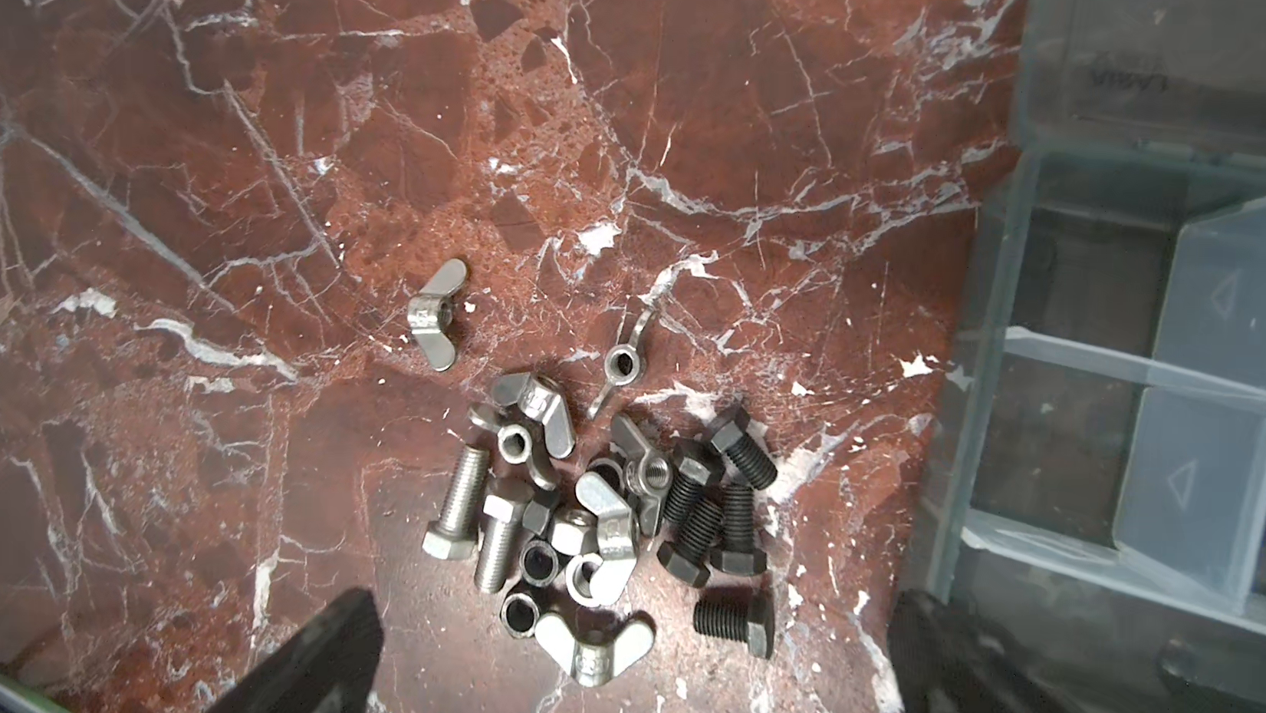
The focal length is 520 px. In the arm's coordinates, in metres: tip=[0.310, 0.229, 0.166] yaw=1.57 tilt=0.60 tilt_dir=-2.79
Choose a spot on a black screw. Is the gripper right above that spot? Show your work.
Black screw: pixel (741, 622)
Going straight down, the gripper lands at: (703, 471)
Error right in the image ≈ 0.015 m
Error up in the image ≈ -0.061 m
Image right, in the arm's axes = (cos(yaw), sin(yaw)) = (cos(1.57), sin(1.57)) = (0.001, 1.000)
Image up, in the arm's axes = (-sin(yaw), cos(yaw)) = (-1.000, 0.001)
Move = error right × image right + error up × image up = 0.015 × (0.001, 1.000) + (-0.061) × (-1.000, 0.001) = (0.061, 0.015) m
Target = tip + move = (0.310, 0.229) + (0.061, 0.015) = (0.371, 0.244) m
Distance to move = √(0.061² + 0.015²) = 0.063 m
Lined up (within 0.02 m)? 0.063 ≥ 0.02, so no
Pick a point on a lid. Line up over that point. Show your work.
Lid: pixel (1201, 43)
Going straight down, the gripper lands at: (703, 471)
Error right in the image ≈ 0.200 m
Error up in the image ≈ 0.164 m
Image right, in the arm's axes = (cos(yaw), sin(yaw)) = (cos(1.57), sin(1.57)) = (0.001, 1.000)
Image up, in the arm's axes = (-sin(yaw), cos(yaw)) = (-1.000, 0.001)
Move = error right × image right + error up × image up = 0.200 × (0.001, 1.000) + 0.164 × (-1.000, 0.001) = (-0.164, 0.200) m
Target = tip + move = (0.310, 0.229) + (-0.164, 0.200) = (0.146, 0.429) m
Distance to move = √((-0.164)² + 0.200²) = 0.259 m
Already lined up (within 0.02 m)? 0.259 ≥ 0.02, so no
